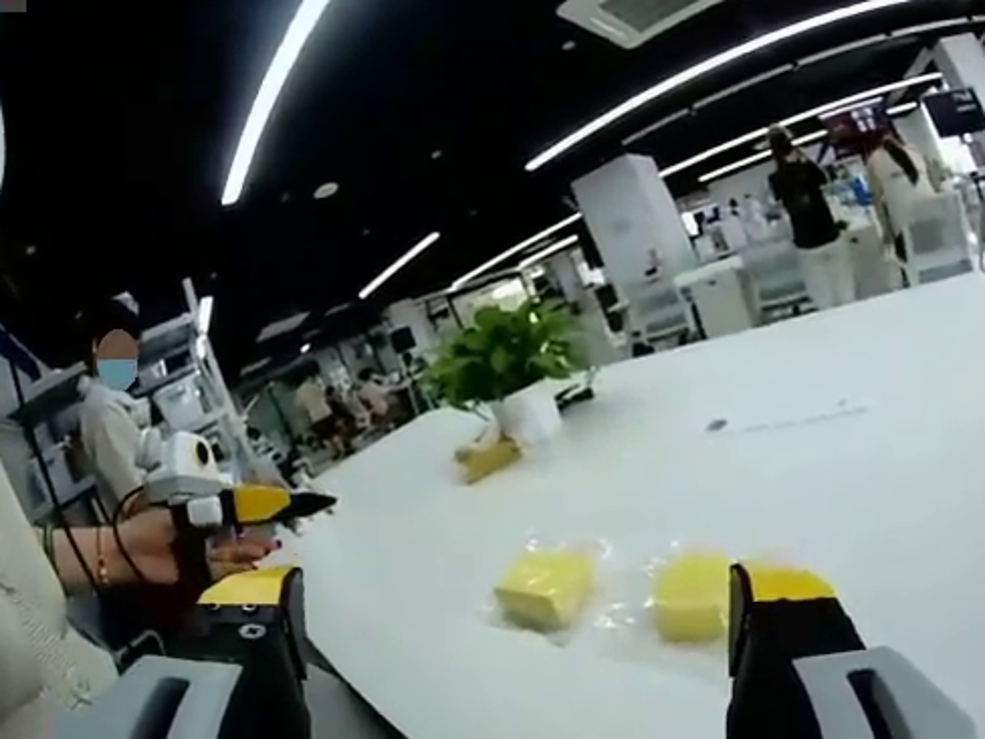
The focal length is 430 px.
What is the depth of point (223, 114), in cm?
166.6
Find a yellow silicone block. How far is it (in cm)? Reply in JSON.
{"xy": [541, 594], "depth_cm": 37.1}
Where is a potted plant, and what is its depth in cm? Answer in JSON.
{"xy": [497, 362], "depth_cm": 85.4}
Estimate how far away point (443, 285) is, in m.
5.689
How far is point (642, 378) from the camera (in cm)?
109.1
